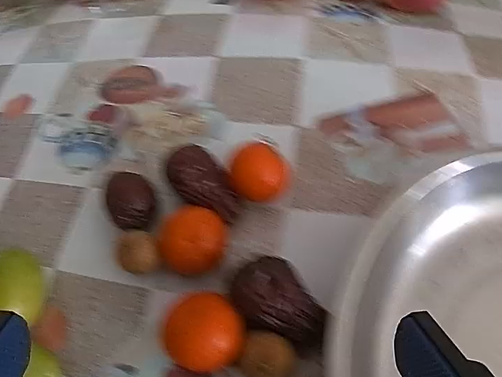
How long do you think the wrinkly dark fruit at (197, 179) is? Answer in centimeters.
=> 5.0 centimeters.
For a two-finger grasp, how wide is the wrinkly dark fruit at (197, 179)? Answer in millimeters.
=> 27 millimeters.
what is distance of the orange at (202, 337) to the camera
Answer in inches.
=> 7.1 inches.
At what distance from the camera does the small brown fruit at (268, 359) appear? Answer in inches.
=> 7.0 inches.
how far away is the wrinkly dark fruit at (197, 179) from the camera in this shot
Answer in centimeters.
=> 23.0 centimeters.
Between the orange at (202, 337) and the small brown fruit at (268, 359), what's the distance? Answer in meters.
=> 0.031 meters.
